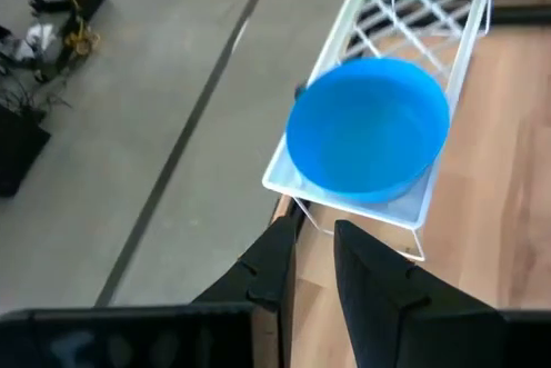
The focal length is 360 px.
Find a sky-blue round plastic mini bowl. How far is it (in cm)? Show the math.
Location: (368, 121)
Edges: (317, 185), (419, 69)
Size in pixels = sqrt((419 - 317)^2 + (185 - 69)^2) = 154 px
Actual size ≈ 11.5 cm
Distance from the camera = focal length * actual size / size in pixels = 360 * 11.5 / 154 = 26.9 cm
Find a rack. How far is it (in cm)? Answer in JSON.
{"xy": [432, 32], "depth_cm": 51.3}
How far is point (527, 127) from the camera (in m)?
0.409
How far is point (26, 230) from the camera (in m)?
1.952
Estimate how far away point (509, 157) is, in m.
0.401
